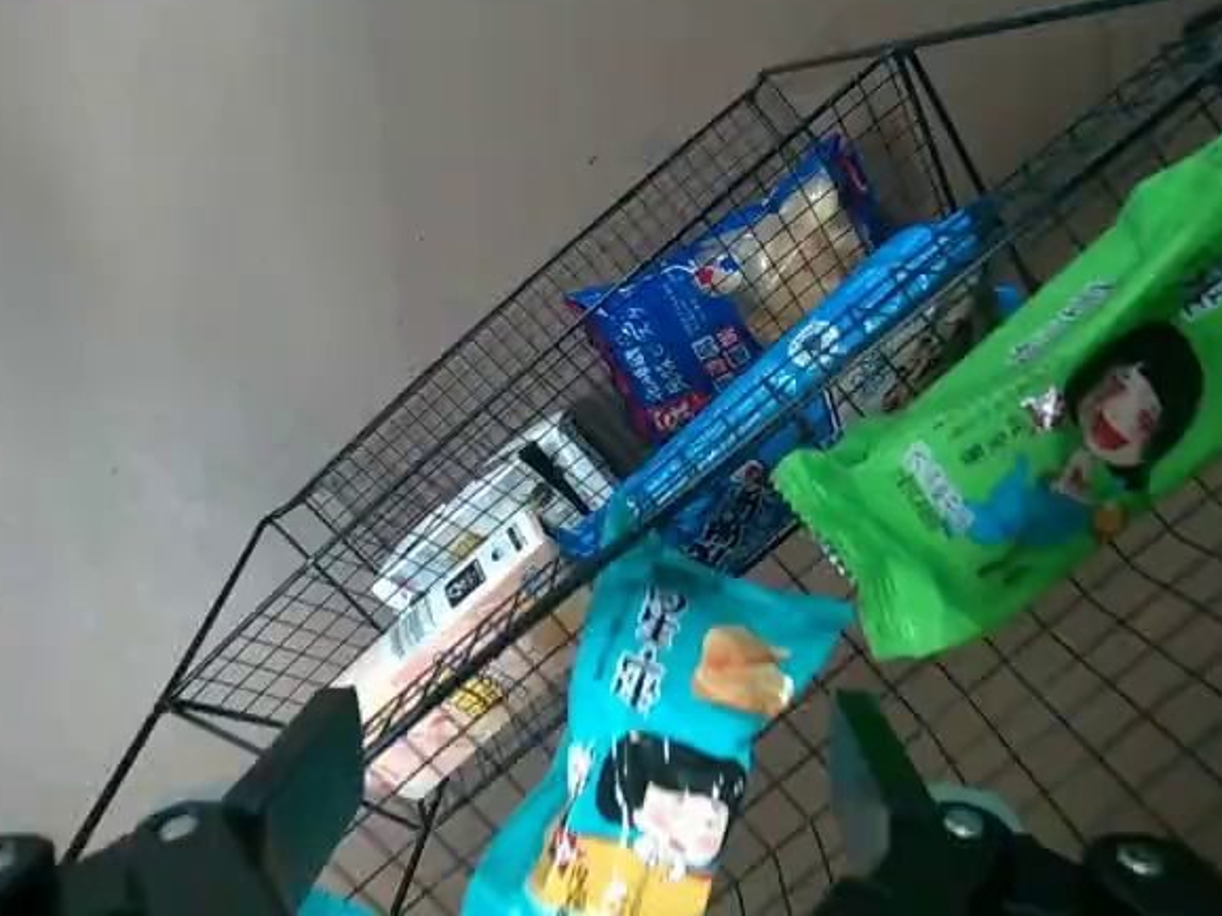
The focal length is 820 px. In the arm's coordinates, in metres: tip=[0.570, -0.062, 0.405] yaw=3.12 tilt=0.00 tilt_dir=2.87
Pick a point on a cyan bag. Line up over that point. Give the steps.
Cyan bag: pixel (644, 748)
Spot straight below the gripper: (603, 684)
Offset right in the picture ≈ 0.008 m
Offset up in the picture ≈ -0.012 m
Picture right, in the arm's axes = (cos(yaw), sin(yaw)) = (cos(3.12), sin(3.12)) = (-1.000, 0.022)
Picture up, in the arm's axes = (-sin(yaw), cos(yaw)) = (-0.022, -1.000)
Move = offset right × picture right + offset up × picture up = 0.008 × (-1.000, 0.022) + (-0.012) × (-0.022, -1.000) = (-0.008, 0.012) m
Goal = tip + move = (0.570, -0.062) + (-0.008, 0.012) = (0.562, -0.050) m
Length of the move = √((-0.008)² + 0.012²) = 0.014 m
Lined up before the move (within 0.02 m)? 0.014 < 0.02, so yes
